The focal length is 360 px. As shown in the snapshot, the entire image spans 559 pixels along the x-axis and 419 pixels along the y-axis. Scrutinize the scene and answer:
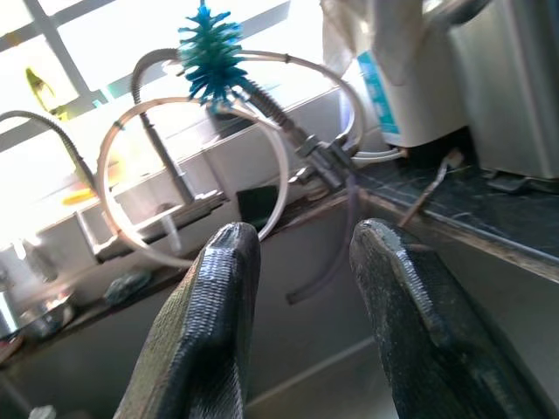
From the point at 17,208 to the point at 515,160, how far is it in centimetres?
60.2

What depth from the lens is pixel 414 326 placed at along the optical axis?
0.204 feet

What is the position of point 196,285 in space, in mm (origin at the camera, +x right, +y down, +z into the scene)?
(-16, 14, 64)

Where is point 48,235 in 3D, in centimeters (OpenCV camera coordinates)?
(-32.6, 3.5, 48.2)

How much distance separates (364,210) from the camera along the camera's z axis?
0.436 m

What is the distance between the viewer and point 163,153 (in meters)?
0.442

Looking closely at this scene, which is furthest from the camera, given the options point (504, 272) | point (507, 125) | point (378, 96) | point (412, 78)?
point (378, 96)

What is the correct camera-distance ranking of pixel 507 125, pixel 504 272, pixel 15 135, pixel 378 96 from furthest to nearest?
pixel 15 135, pixel 378 96, pixel 507 125, pixel 504 272

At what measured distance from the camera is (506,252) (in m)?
0.220

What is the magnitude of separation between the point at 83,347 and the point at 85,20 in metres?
0.428

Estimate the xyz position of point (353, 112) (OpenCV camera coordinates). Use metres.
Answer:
(0.073, -0.101, 0.358)

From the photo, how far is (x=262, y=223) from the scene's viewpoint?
0.461 meters

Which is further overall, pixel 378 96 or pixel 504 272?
pixel 378 96

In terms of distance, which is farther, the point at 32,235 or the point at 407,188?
the point at 32,235

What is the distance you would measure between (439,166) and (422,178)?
2.6cm

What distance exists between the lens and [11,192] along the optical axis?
0.482 metres

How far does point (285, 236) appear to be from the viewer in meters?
0.462

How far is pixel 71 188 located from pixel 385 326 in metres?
0.539

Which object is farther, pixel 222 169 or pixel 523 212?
pixel 222 169

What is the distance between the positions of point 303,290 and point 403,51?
0.312m

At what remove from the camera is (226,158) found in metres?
0.489

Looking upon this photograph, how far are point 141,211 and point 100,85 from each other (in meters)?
0.182

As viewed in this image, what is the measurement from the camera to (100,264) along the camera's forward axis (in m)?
0.451
